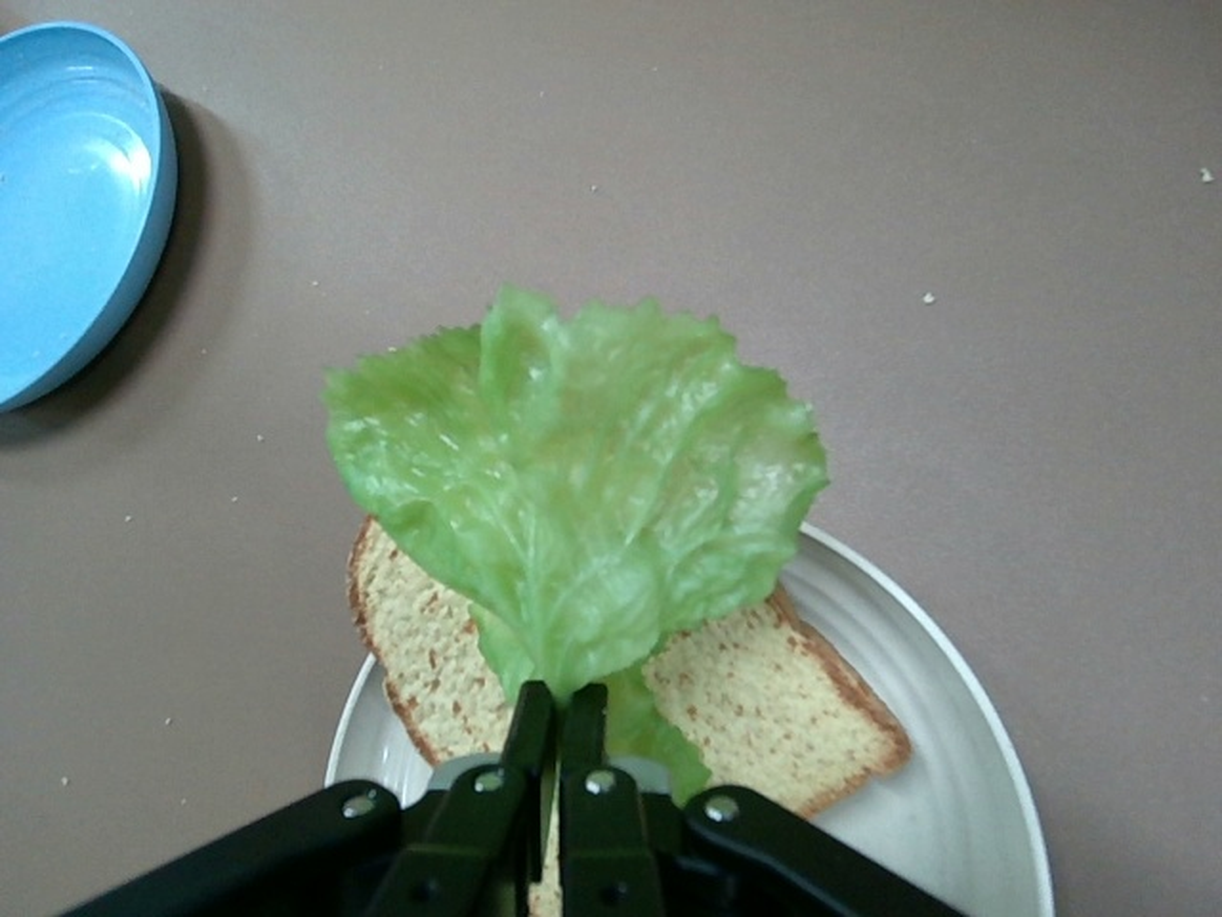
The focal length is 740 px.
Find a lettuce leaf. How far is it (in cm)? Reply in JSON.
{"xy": [575, 490], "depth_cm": 14.9}
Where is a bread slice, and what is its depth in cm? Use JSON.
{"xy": [764, 698], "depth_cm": 19.1}
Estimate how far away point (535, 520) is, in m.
0.148
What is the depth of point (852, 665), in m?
0.202
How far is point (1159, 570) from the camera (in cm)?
19.8
